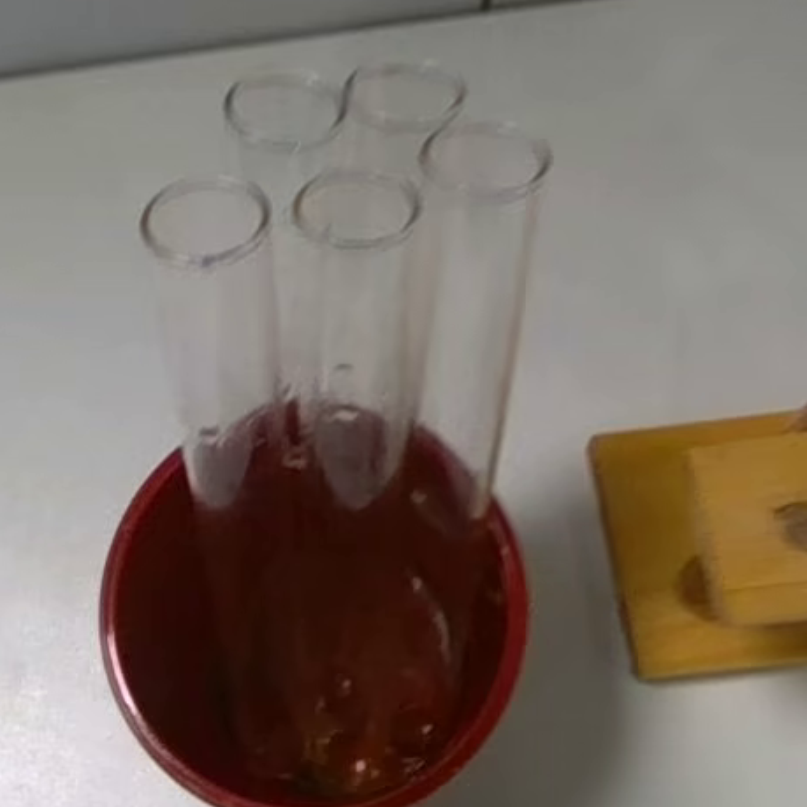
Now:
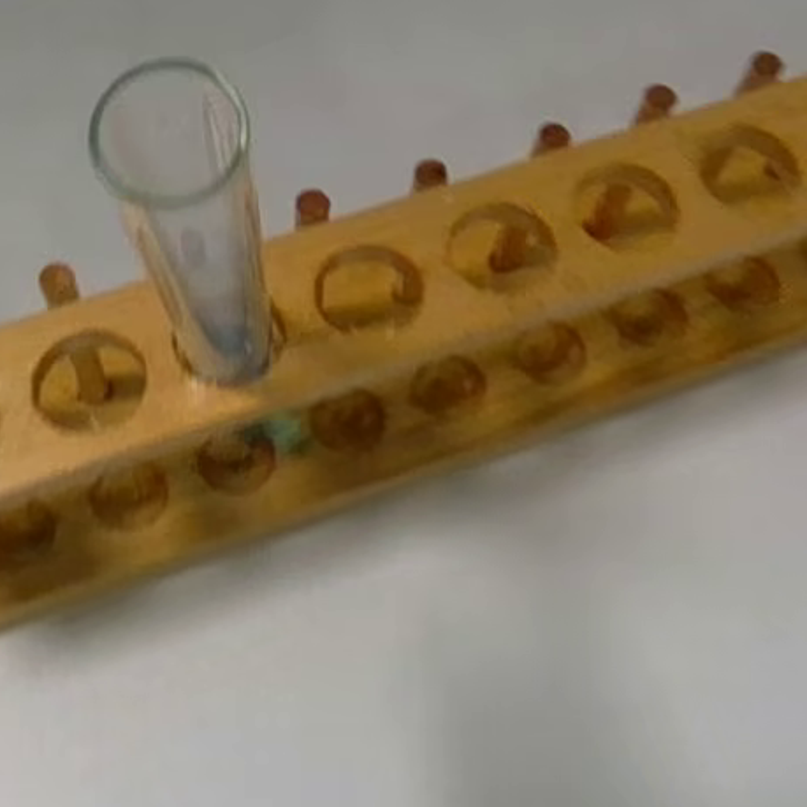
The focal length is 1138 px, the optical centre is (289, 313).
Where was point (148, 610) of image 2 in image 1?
out of view
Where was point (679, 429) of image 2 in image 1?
out of view
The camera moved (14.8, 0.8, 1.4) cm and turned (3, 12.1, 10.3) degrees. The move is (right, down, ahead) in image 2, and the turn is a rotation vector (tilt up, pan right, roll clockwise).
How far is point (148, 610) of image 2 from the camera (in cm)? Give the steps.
Match in image 1: out of view, so can't triangulate
Estimated depth: about 29.9 cm
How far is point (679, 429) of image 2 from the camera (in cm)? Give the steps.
Match in image 1: out of view, so can't triangulate
Estimated depth: about 32.4 cm
